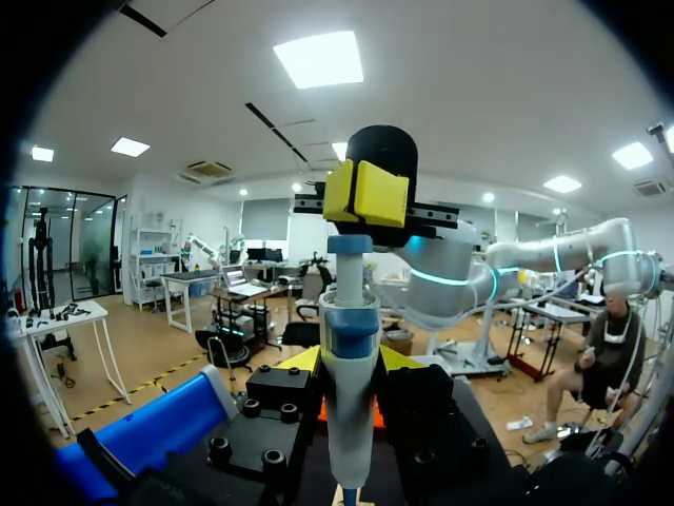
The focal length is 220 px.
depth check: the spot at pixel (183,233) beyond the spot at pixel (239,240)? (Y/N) Y
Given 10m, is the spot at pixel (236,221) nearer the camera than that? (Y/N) Y
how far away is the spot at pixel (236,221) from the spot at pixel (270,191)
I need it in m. 1.84
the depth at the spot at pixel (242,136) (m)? 2.32
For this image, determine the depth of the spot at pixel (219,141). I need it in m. 2.35
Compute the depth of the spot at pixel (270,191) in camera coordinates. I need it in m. 4.85
